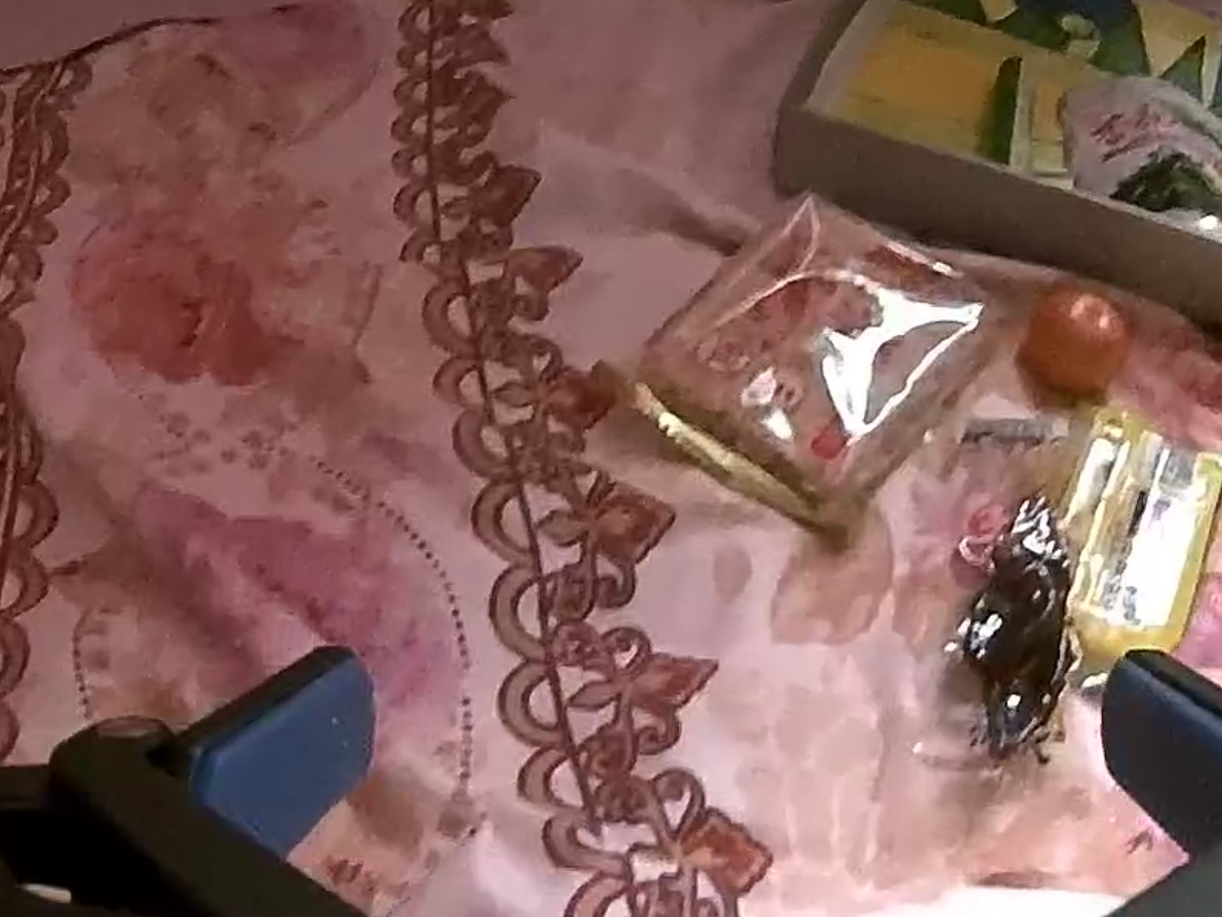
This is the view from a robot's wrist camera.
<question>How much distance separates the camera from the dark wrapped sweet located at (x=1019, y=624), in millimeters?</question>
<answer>282 millimeters</answer>
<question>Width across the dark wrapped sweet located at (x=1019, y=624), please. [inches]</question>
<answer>1.1 inches</answer>
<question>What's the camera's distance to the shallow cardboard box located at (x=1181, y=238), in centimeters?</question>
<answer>37.7 centimeters</answer>
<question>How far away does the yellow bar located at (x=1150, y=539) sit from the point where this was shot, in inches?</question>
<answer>12.5 inches</answer>
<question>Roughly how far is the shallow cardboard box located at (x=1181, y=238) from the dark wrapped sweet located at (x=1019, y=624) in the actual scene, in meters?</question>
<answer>0.168 meters</answer>
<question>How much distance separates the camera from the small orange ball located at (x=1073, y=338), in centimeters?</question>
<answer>36.4 centimeters</answer>
